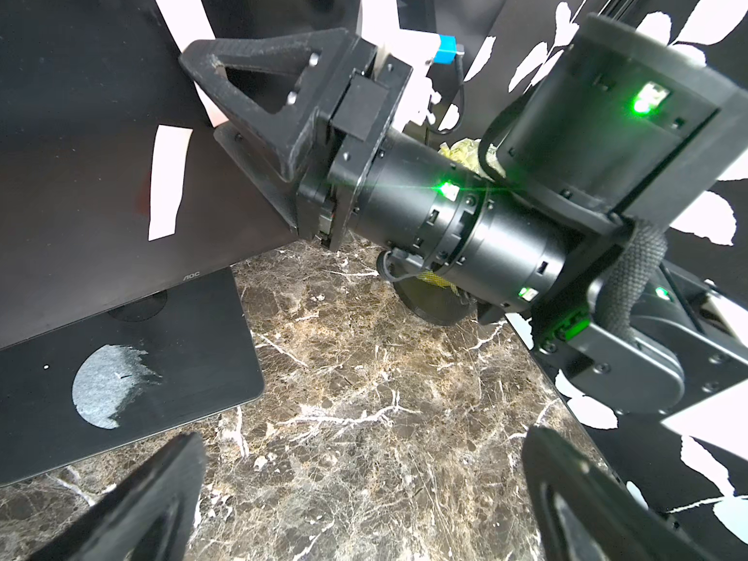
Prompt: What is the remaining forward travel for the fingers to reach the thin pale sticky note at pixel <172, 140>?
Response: 14.5 centimeters

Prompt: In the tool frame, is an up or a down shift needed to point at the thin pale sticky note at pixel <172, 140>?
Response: up

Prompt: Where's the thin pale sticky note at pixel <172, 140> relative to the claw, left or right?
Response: left

